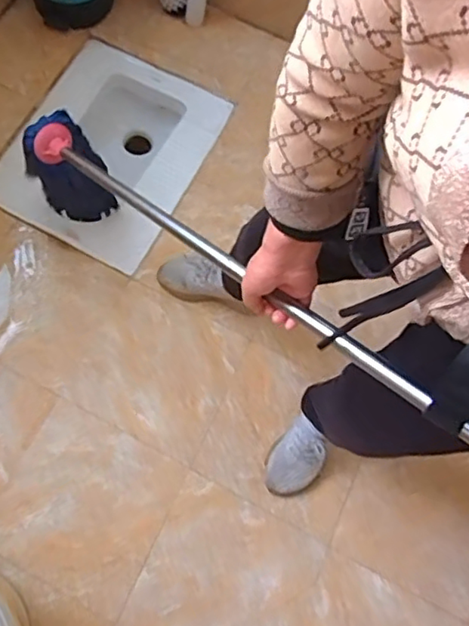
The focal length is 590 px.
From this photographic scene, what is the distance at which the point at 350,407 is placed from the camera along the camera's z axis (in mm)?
936

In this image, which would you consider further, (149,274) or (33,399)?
(149,274)

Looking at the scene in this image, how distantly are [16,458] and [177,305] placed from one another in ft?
1.45

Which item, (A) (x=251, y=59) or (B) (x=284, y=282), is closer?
(B) (x=284, y=282)

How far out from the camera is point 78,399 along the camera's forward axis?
116.7 cm

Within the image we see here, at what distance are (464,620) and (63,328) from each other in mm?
938

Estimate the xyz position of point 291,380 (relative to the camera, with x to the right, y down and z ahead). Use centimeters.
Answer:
(11.0, 13.5, 125.5)

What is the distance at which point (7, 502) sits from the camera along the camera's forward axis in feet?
3.55

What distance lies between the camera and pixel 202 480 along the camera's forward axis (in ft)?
3.85

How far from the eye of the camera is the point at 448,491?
4.039 ft

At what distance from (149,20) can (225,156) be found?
17.19 inches

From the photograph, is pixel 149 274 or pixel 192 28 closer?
pixel 149 274

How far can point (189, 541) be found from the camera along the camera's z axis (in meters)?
1.13

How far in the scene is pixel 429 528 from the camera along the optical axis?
47.71 inches

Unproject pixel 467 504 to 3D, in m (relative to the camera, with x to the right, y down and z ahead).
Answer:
(0.437, 0.360, 1.228)

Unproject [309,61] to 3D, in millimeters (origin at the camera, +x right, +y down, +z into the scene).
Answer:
(52, -179, 411)

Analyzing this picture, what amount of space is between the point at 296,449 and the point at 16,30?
1202mm

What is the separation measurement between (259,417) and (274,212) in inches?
28.69

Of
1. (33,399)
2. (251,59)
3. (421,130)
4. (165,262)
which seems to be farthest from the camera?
(251,59)

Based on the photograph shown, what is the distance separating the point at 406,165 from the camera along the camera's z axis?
1.051 feet

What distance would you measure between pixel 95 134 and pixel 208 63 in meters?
0.34

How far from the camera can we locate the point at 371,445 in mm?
865

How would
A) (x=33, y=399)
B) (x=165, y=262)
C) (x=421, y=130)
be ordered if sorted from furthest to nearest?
1. (x=165, y=262)
2. (x=33, y=399)
3. (x=421, y=130)
